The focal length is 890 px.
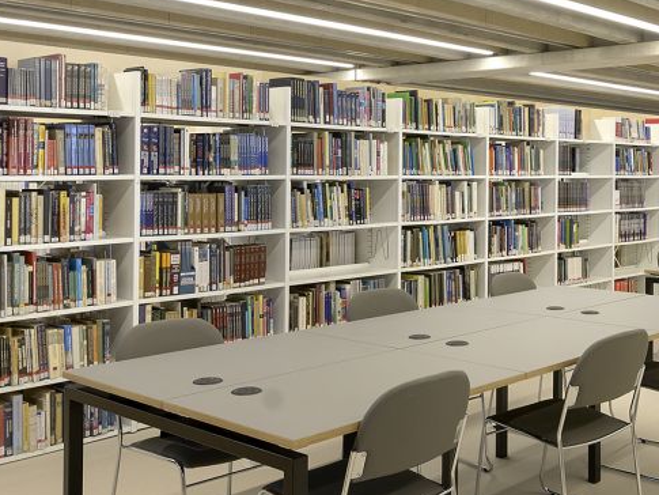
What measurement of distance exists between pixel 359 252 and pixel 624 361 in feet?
10.9

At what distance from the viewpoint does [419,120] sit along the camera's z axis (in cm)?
669

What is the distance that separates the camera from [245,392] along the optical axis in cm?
312

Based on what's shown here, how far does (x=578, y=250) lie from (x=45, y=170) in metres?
4.94

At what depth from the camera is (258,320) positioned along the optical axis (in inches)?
232

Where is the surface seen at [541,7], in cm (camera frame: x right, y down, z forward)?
(223, -253, 905)

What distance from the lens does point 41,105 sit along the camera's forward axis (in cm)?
502

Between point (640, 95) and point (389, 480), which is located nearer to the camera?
point (389, 480)

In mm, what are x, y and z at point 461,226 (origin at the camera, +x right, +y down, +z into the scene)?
(1108, -175, 7309)

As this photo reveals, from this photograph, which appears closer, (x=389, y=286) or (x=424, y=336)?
(x=424, y=336)

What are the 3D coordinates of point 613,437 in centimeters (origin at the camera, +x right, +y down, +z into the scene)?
(164, 110, 493)

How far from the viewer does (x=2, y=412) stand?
503 centimetres

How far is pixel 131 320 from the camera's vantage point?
5394 millimetres

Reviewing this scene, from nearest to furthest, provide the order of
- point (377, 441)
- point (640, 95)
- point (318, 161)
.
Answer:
point (377, 441), point (318, 161), point (640, 95)

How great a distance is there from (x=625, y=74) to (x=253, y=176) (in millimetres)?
10734

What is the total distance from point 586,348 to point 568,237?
4697 millimetres

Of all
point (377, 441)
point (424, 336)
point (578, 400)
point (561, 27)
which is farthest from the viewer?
point (561, 27)

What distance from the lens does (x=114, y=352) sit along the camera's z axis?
13.1 ft

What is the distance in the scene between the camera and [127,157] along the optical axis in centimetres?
534

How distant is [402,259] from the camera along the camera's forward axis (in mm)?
6750

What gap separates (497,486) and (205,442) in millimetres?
1881

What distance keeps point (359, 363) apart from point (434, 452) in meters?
0.70

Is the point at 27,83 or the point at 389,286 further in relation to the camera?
the point at 389,286
